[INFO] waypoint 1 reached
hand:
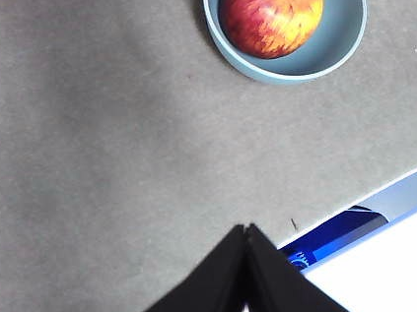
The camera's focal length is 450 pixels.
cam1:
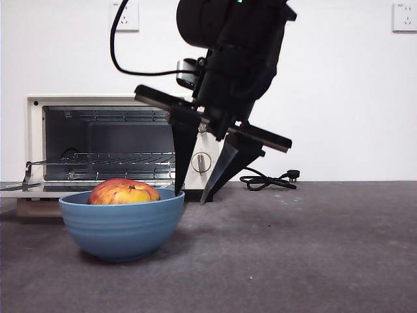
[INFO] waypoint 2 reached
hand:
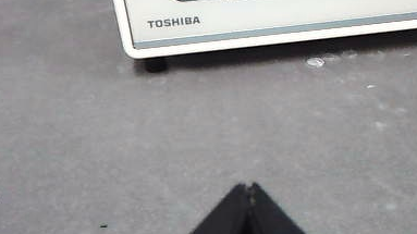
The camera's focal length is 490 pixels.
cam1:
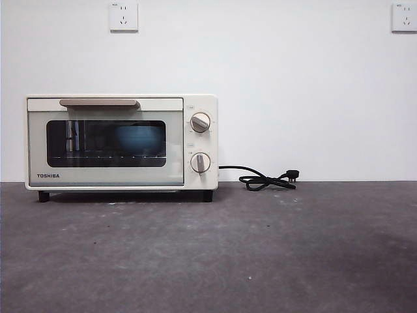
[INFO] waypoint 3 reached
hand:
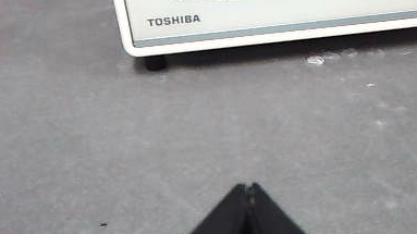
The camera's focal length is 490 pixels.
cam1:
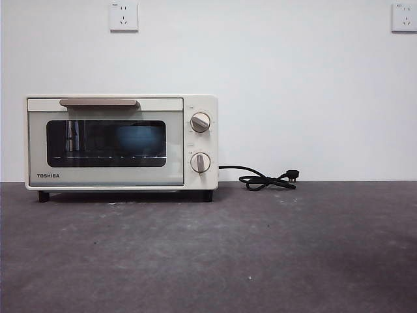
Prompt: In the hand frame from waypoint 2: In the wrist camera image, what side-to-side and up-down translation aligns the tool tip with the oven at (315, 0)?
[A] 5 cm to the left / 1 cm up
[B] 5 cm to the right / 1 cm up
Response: [B]

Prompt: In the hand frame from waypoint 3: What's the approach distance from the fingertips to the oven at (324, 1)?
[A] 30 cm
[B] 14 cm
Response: [A]

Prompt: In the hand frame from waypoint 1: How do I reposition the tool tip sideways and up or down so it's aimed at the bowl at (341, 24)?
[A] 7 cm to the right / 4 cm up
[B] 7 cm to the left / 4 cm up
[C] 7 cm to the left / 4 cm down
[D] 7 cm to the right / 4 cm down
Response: [A]

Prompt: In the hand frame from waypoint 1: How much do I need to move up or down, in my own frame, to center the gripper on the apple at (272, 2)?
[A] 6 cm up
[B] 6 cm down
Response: [A]

